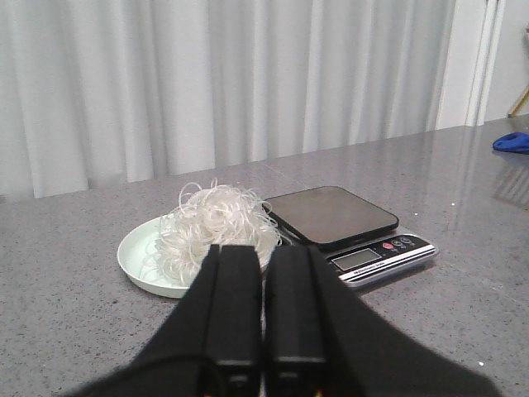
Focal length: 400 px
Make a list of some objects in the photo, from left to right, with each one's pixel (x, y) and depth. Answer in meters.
1. white curtain: [102, 93]; 0.675 m
2. white plate: [135, 251]; 0.479 m
3. white stringy noodle bundle: [221, 214]; 0.423 m
4. digital kitchen scale: [363, 241]; 0.474 m

